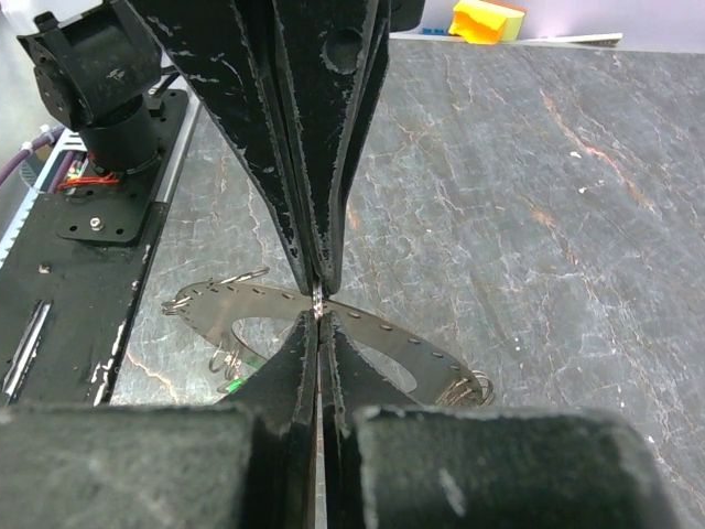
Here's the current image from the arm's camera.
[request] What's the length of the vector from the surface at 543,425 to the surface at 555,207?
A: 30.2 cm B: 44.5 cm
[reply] B
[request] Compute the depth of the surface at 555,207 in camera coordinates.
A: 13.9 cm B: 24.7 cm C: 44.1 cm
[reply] C
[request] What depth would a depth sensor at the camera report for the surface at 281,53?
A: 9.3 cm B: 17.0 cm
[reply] A
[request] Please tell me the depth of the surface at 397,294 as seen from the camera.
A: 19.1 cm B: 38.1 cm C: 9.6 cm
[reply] B
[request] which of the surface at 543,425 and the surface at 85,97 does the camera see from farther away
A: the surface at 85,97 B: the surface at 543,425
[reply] A
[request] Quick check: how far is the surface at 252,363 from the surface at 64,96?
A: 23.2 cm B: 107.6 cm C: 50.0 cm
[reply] A
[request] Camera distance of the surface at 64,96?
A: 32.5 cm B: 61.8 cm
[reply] A
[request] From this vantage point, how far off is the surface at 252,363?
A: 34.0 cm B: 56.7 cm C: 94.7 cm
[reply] A
